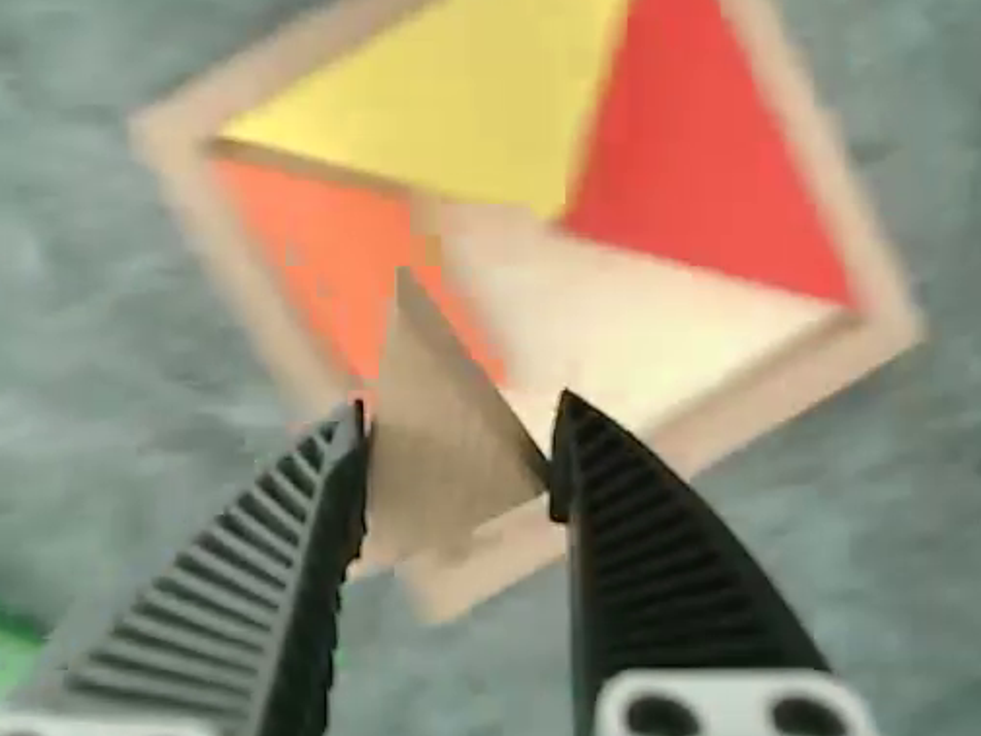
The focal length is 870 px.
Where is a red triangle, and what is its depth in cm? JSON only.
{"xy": [694, 181], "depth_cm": 17.5}
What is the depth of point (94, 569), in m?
0.186
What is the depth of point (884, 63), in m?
0.184
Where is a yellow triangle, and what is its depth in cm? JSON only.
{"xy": [465, 103], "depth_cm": 16.9}
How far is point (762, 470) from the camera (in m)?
0.195
